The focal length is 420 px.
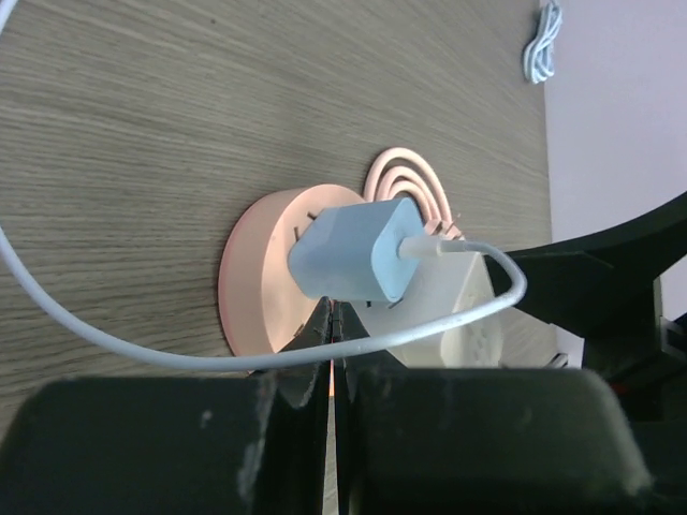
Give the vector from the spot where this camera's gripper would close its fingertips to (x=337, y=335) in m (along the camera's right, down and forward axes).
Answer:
(0.001, 0.002, -0.035)

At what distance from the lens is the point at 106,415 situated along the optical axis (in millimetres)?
32

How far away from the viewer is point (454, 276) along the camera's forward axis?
0.17 metres

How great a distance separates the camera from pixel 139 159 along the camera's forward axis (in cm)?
15.6

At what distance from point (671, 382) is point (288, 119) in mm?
210

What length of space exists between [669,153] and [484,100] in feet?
1.28

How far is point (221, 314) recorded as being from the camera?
18.0 cm

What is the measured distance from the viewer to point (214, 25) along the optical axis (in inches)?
7.29

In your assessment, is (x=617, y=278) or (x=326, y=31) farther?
(x=326, y=31)

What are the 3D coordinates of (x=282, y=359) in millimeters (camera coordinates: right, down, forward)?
(-13, 22, 92)

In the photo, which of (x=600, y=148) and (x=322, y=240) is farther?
(x=600, y=148)

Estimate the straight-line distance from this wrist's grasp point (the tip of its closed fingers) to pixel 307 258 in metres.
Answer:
0.03

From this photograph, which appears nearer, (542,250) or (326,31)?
(542,250)

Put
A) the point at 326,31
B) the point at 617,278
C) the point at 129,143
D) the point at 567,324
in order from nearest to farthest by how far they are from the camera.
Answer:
the point at 129,143, the point at 617,278, the point at 567,324, the point at 326,31

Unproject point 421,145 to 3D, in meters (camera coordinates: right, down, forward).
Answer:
(0.061, -0.092, 0.337)

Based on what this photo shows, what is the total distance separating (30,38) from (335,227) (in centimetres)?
11.7

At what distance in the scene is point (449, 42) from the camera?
1.286 feet

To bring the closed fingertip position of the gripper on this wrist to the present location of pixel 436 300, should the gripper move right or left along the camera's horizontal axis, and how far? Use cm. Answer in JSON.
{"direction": "right", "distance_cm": 4.0}

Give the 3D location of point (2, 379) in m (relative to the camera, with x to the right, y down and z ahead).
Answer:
(-0.100, 0.035, 0.121)

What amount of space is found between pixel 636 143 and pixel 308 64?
660 mm

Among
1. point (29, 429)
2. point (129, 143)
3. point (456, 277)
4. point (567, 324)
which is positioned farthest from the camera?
point (567, 324)

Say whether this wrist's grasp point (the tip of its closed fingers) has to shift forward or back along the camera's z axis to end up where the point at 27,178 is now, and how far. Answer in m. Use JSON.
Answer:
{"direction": "back", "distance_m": 0.021}

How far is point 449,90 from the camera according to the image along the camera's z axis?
387 mm

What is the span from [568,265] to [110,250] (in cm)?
19.8

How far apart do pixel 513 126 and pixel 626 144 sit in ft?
0.89

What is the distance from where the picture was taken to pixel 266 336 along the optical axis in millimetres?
166

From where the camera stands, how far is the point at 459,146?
1.320 feet
